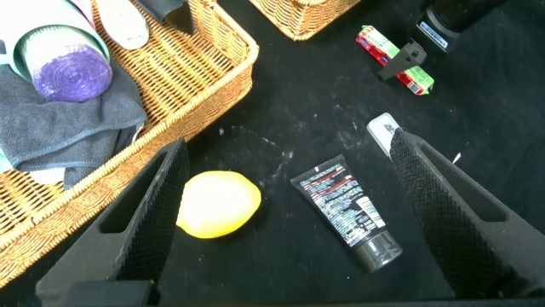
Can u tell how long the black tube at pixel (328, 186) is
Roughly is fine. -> 5 inches.
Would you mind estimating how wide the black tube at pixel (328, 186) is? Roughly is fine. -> 2 inches.
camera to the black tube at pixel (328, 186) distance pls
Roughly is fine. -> 13 inches.
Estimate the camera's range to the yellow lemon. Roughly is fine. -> 10 inches.
